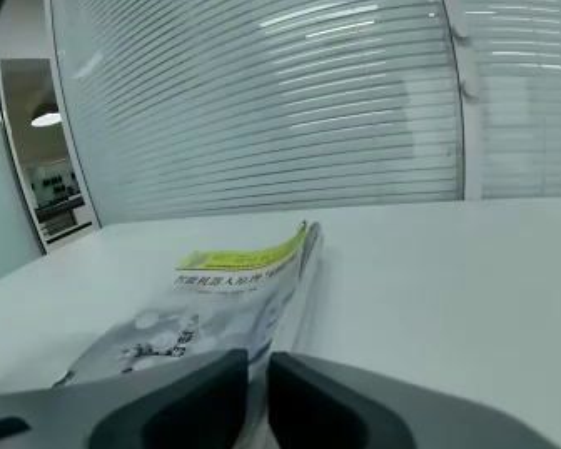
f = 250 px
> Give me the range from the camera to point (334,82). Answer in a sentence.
Along the camera's viewing axis, point (334,82) is 41.9 cm out.
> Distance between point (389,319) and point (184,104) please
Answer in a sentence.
A straight line from point (389,319) to point (184,104) would be 58.1 cm long.
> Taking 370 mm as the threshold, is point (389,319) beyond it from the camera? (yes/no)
No.
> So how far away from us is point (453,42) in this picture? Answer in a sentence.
The camera sees point (453,42) at a depth of 31.8 cm.
